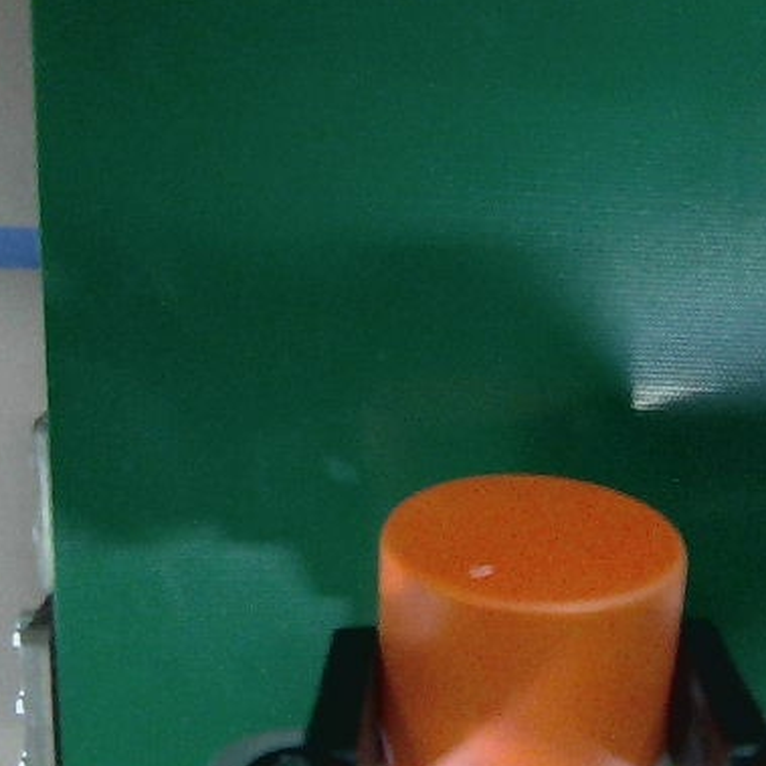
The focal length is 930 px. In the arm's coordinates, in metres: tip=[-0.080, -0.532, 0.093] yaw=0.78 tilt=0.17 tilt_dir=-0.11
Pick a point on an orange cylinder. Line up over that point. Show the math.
Orange cylinder: pixel (530, 591)
Where the gripper would land: (530, 668)
Gap right in the picture ~ -0.004 m
Gap up in the picture ~ 0.028 m
Picture right, in the arm's axes = (cos(yaw), sin(yaw)) = (cos(0.78), sin(0.78)) = (0.711, 0.703)
Picture up, in the arm's axes = (-sin(yaw), cos(yaw)) = (-0.703, 0.711)
Move = gap right * picture right + gap up * picture up = -0.004 * (0.711, 0.703) + 0.028 * (-0.703, 0.711) = (-0.023, 0.017) m
Goal = tip + move = (-0.080, -0.532) + (-0.023, 0.017) = (-0.103, -0.515) m
Length of the move = sqrt((-0.023)**2 + 0.017**2) = 0.029 m
Lined up to begin with (within 0.02 m)? 0.029 >= 0.02, so no
